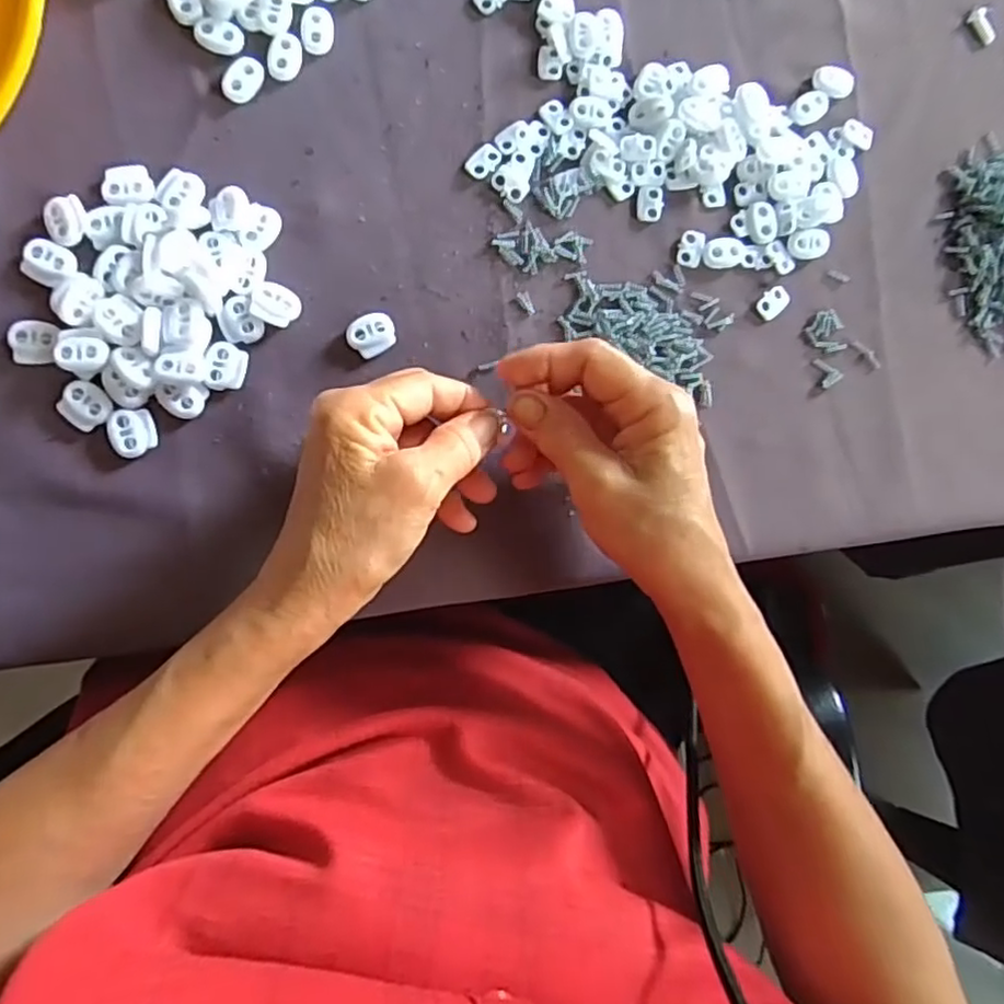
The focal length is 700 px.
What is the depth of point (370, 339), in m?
0.336
